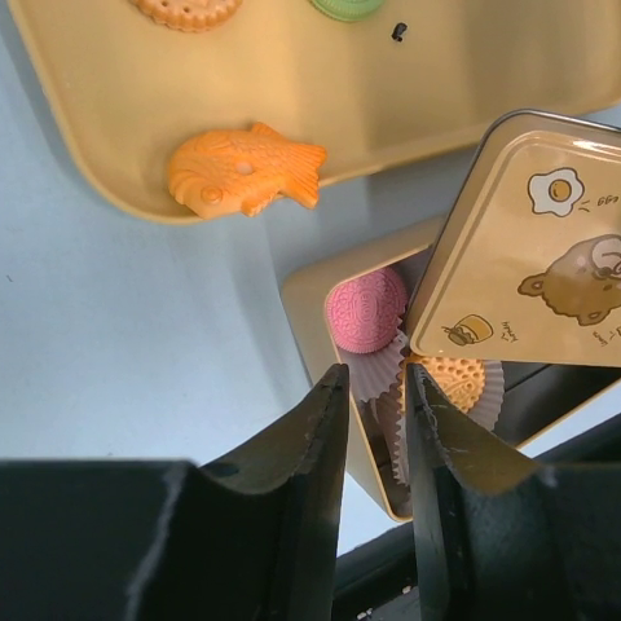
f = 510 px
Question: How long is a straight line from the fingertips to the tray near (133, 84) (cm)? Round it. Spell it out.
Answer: Fourteen centimetres

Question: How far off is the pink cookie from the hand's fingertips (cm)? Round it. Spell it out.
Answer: Eight centimetres

